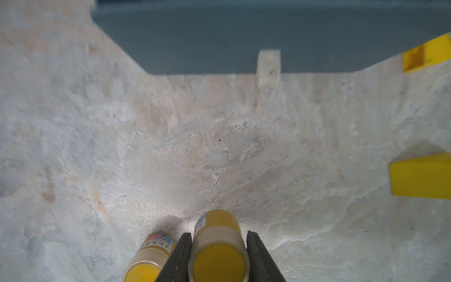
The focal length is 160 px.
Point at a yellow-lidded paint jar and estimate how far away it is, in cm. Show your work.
Pixel: (218, 259)
Opposite edges: (192, 245), (245, 245)
Span in pixels = 245 - 192 = 53 px
Actual span ≈ 2.6 cm
Depth = focal length * actual span / span in pixels = 160 * 2.6 / 53 = 7.8 cm
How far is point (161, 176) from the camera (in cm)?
13.9
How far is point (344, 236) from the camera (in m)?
0.149
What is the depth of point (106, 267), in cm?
14.1
